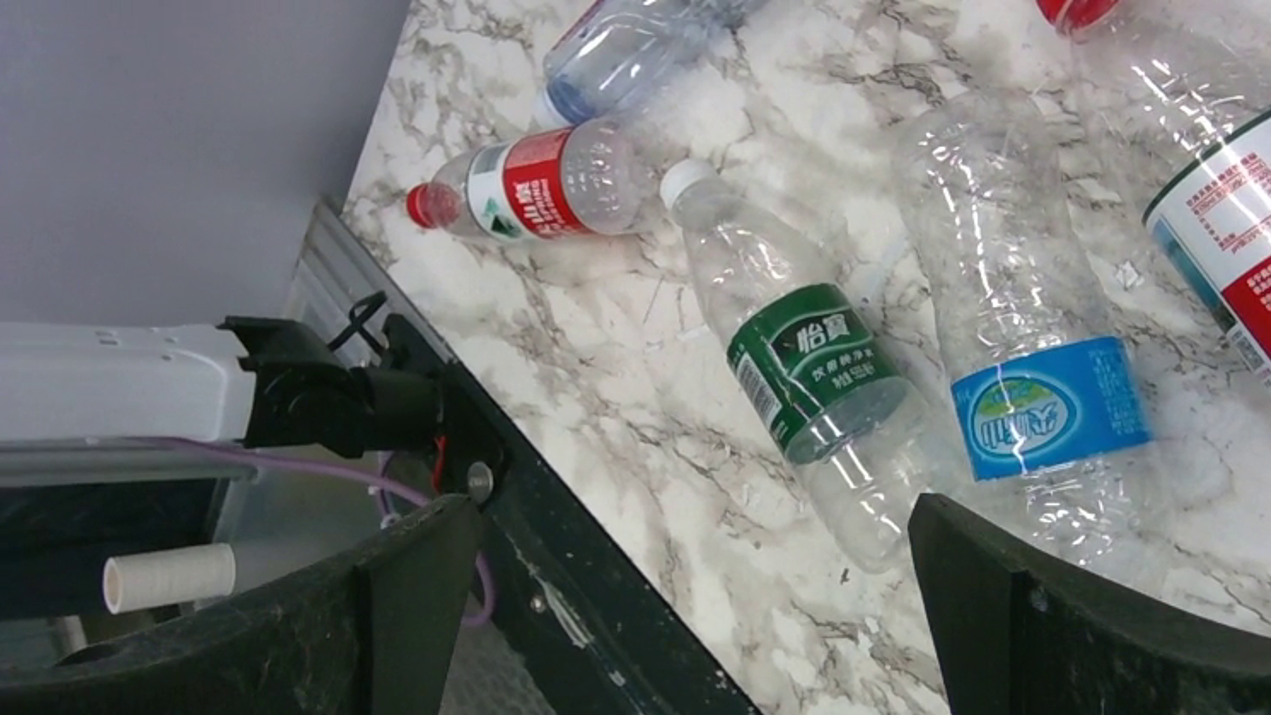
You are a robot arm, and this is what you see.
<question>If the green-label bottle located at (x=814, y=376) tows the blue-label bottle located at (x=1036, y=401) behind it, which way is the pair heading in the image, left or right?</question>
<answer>left</answer>
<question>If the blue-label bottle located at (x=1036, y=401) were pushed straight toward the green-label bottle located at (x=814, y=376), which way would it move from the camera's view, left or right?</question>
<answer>left</answer>
